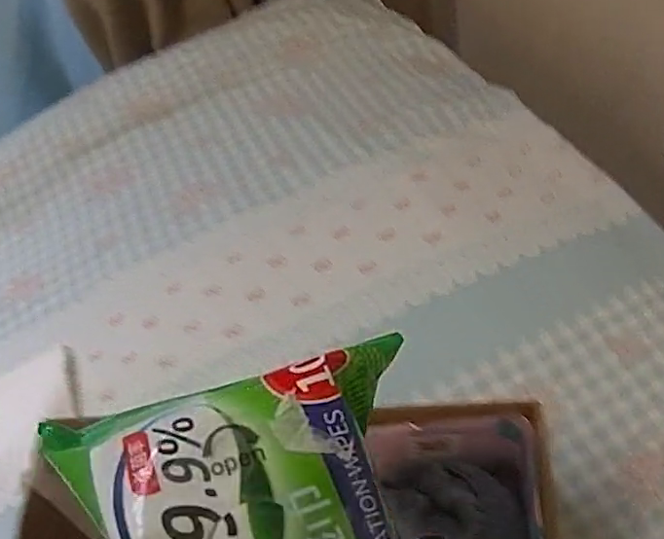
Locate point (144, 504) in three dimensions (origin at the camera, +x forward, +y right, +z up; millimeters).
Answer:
(82, -28, -34)

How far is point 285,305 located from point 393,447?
0.190 m

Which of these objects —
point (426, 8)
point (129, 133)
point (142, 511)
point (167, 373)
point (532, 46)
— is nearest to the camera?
point (142, 511)

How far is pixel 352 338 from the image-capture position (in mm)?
455

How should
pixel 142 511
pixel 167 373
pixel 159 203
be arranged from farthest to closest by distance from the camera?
pixel 159 203, pixel 167 373, pixel 142 511

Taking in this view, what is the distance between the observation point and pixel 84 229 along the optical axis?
0.600 meters

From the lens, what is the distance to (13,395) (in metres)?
0.486

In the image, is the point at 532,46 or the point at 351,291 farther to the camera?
the point at 532,46

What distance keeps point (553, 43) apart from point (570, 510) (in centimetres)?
62.4

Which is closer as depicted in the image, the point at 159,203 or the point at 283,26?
the point at 159,203

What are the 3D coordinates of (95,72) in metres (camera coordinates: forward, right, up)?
(0.954, -0.398, 0.360)

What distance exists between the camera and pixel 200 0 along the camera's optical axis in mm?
784

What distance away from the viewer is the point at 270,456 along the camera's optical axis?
0.089 meters

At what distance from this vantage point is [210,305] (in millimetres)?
502

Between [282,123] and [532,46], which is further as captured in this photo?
[532,46]

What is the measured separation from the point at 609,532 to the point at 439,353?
178mm

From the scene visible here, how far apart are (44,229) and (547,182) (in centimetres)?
52.0

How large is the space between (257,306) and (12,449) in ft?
0.820

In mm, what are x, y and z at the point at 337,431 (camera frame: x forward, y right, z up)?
(94, 1, -26)

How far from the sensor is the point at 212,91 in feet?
2.247

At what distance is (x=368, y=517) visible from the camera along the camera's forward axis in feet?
0.283

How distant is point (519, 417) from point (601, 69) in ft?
1.832

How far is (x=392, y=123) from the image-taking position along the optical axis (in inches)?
23.85
